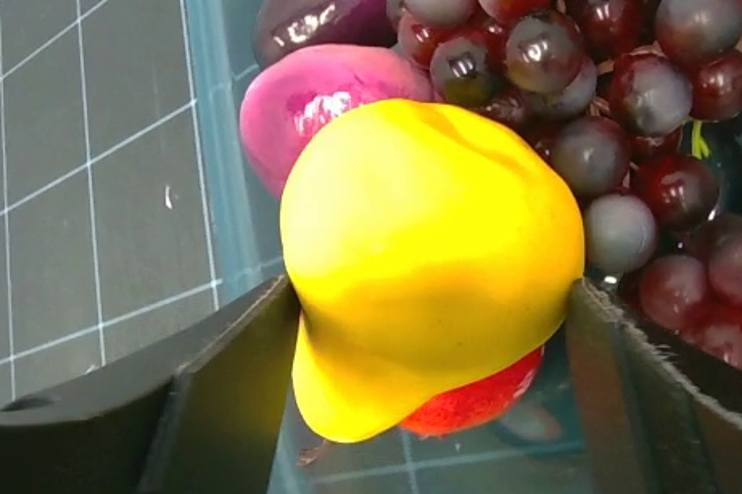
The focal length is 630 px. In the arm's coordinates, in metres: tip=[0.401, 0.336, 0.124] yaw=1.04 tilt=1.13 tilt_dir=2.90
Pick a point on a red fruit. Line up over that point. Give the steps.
Red fruit: pixel (478, 403)
Where the gripper would land: (431, 302)
Gap right in the picture ≈ -0.016 m (measured parallel to the ground, though from here the point appears right of the landing spot)
Gap up in the picture ≈ -0.029 m
Picture right, in the arm's axes = (cos(yaw), sin(yaw)) = (cos(1.04), sin(1.04)) = (0.506, 0.862)
Picture up, in the arm's axes = (-sin(yaw), cos(yaw)) = (-0.862, 0.506)
Move = gap right × picture right + gap up × picture up = -0.016 × (0.506, 0.862) + (-0.029) × (-0.862, 0.506) = (0.017, -0.028) m
Goal = tip + move = (0.401, 0.336) + (0.017, -0.028) = (0.418, 0.308) m
Distance to move = √(0.017² + (-0.028)²) = 0.033 m
Lined up to begin with (within 0.02 m)? 0.033 ≥ 0.02, so no
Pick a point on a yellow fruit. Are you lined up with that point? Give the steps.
Yellow fruit: pixel (432, 235)
Where the gripper would land: (431, 302)
Gap right in the picture ≈ 0.015 m
Gap up in the picture ≈ 0.011 m
Picture right, in the arm's axes = (cos(yaw), sin(yaw)) = (cos(1.04), sin(1.04)) = (0.506, 0.862)
Picture up, in the arm's axes = (-sin(yaw), cos(yaw)) = (-0.862, 0.506)
Move = gap right × picture right + gap up × picture up = 0.015 × (0.506, 0.862) + 0.011 × (-0.862, 0.506) = (-0.002, 0.018) m
Goal = tip + move = (0.401, 0.336) + (-0.002, 0.018) = (0.399, 0.354) m
Distance to move = √((-0.002)² + 0.018²) = 0.018 m
Lined up (within 0.02 m)? 0.018 < 0.02, so yes
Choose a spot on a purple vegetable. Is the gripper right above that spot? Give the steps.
Purple vegetable: pixel (324, 81)
Where the gripper would land: (431, 302)
Gap right in the picture ≈ -0.044 m
Gap up in the picture ≈ 0.068 m
Picture right, in the arm's axes = (cos(yaw), sin(yaw)) = (cos(1.04), sin(1.04)) = (0.506, 0.862)
Picture up, in the arm's axes = (-sin(yaw), cos(yaw)) = (-0.862, 0.506)
Move = gap right × picture right + gap up × picture up = -0.044 × (0.506, 0.862) + 0.068 × (-0.862, 0.506) = (-0.081, -0.004) m
Goal = tip + move = (0.401, 0.336) + (-0.081, -0.004) = (0.320, 0.332) m
Distance to move = √((-0.081)² + (-0.004)²) = 0.081 m
Lined up (within 0.02 m)? 0.081 ≥ 0.02, so no
